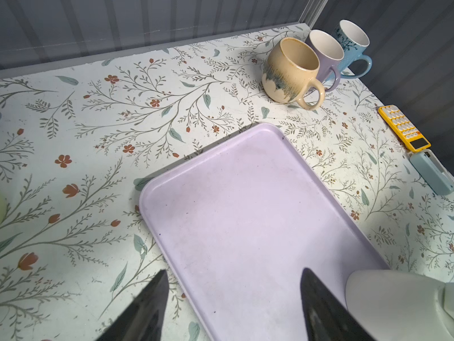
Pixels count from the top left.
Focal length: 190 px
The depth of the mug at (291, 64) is 33.0 centimeters.
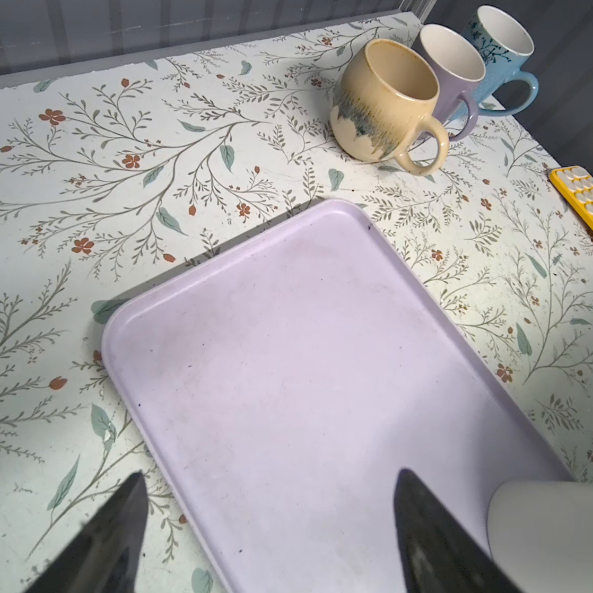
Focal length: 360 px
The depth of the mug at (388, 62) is 38.0 centimeters.
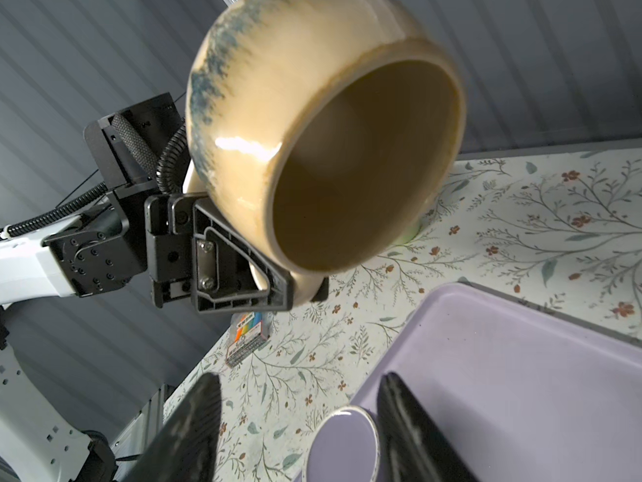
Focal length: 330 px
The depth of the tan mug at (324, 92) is 8.4 centimeters.
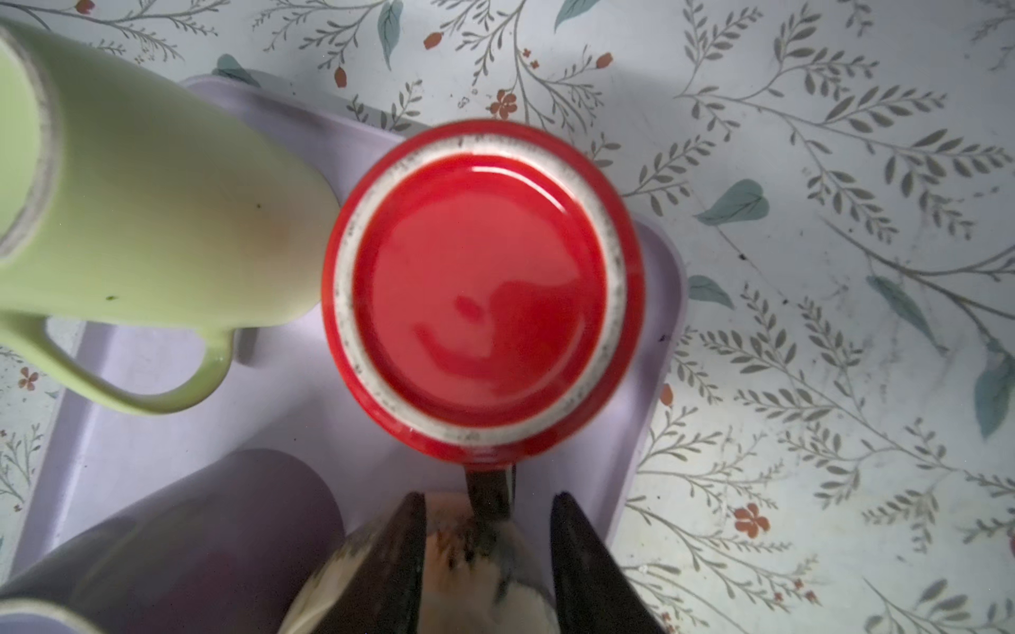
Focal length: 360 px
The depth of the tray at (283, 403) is 17.9 centimeters.
